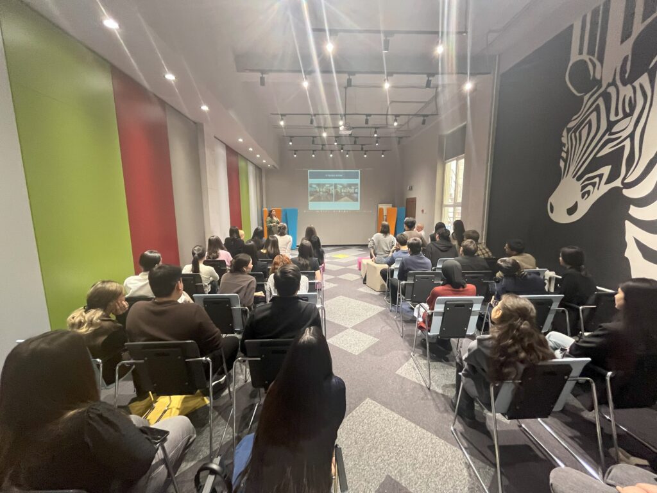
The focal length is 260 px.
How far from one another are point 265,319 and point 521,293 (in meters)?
2.68

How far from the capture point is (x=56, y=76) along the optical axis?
2.38 meters

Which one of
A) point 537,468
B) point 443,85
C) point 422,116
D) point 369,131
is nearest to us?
point 537,468

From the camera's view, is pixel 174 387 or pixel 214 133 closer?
pixel 174 387

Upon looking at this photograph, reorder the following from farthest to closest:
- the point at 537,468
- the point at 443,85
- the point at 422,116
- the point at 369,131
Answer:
the point at 369,131 → the point at 422,116 → the point at 443,85 → the point at 537,468

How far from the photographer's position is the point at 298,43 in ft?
13.3

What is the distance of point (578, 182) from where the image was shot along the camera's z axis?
322 cm

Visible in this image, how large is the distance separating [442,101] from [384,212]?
15.4 feet

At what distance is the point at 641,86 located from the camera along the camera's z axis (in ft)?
8.31

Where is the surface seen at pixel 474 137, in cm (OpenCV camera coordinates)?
(297, -221, 521)

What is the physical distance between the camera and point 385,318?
396 centimetres

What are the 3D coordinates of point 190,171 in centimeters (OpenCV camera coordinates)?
(-277, -150, 514)

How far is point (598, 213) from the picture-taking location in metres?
2.98

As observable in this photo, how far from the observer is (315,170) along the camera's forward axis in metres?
11.0

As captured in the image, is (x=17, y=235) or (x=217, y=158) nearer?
(x=17, y=235)

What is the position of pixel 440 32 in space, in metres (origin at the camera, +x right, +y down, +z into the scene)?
(1.67, -3.20, 3.84)

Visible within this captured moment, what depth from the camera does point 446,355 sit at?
296 centimetres

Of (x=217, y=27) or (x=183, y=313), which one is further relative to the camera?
(x=217, y=27)

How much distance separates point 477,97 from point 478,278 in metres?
4.01

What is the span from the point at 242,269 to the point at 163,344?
1.39 metres

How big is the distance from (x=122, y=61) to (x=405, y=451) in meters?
4.84

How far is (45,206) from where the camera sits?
2262 mm

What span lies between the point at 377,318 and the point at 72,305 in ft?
11.8
